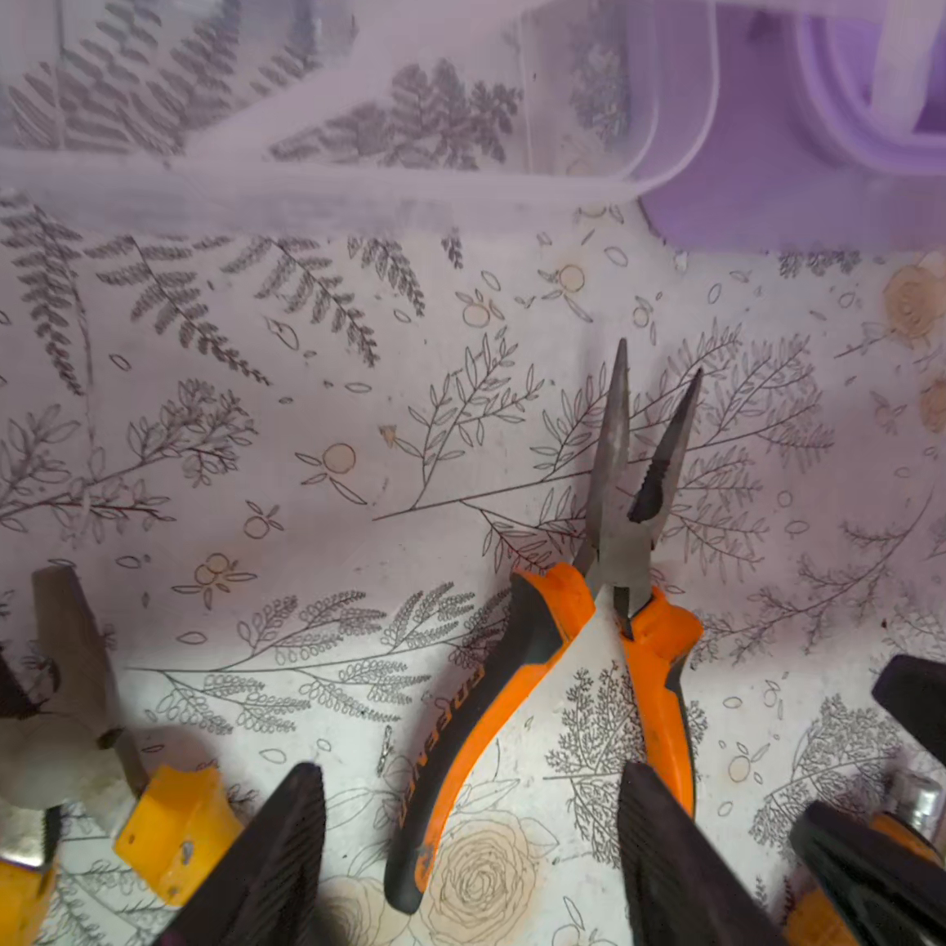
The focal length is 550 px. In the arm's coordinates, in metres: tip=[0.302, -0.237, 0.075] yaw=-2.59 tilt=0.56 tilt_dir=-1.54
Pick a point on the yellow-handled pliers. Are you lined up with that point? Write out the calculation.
Yellow-handled pliers: pixel (58, 753)
Where the gripper would land: (398, 672)
Error right in the picture ≈ -0.078 m
Error up in the picture ≈ -0.004 m
Picture right, in the arm's axes = (cos(yaw), sin(yaw)) = (cos(-2.59), sin(-2.59)) = (-0.852, -0.524)
Picture up, in the arm's axes = (-sin(yaw), cos(yaw)) = (0.524, -0.852)
Move = error right × picture right + error up × picture up = -0.078 × (-0.852, -0.524) + (-0.004) × (0.524, -0.852) = (0.064, 0.044) m
New position = tip + move = (0.302, -0.237) + (0.064, 0.044) = (0.366, -0.193) m
Distance to move = √(0.064² + 0.044²) = 0.078 m
Lined up (within 0.02 m)? 0.078 ≥ 0.02, so no
